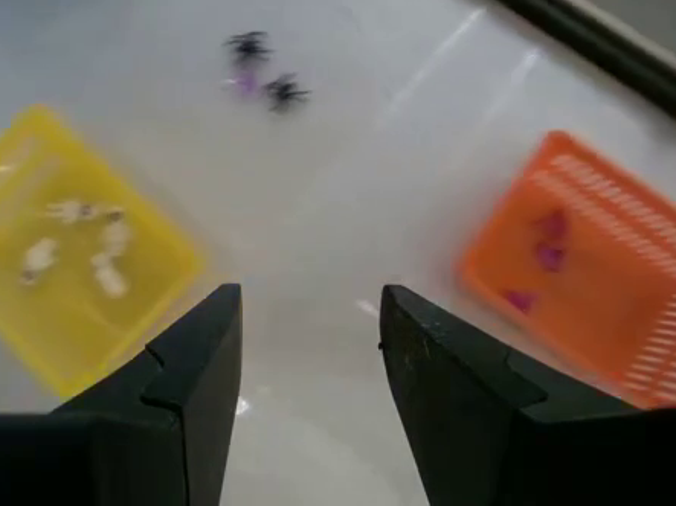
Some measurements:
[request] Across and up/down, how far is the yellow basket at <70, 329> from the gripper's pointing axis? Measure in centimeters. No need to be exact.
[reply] left by 15 centimeters, down by 13 centimeters
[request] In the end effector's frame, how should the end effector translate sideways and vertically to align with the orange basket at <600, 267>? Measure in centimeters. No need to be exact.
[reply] right by 21 centimeters, down by 9 centimeters
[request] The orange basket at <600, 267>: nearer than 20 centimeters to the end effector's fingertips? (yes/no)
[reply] no
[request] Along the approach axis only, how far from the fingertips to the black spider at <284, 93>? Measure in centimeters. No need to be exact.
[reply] around 28 centimeters
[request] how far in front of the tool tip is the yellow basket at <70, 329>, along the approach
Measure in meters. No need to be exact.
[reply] around 0.19 meters
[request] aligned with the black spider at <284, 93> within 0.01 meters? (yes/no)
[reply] no
